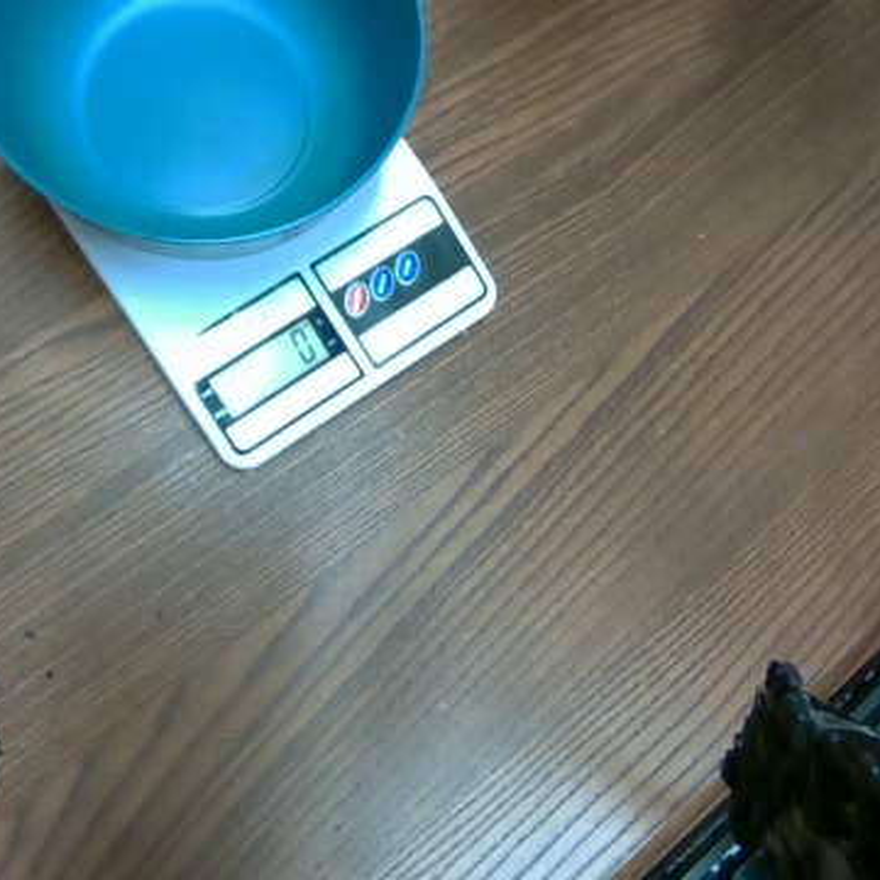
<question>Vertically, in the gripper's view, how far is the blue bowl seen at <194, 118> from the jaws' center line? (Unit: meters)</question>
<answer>Up: 0.047 meters</answer>
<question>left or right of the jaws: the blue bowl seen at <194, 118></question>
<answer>Left</answer>
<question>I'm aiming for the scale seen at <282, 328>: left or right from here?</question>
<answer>Left</answer>
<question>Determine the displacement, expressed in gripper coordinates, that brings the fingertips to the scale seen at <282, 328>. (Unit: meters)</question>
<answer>Left: 0.043 meters, then down: 0.039 meters, then forward: 0.271 meters</answer>
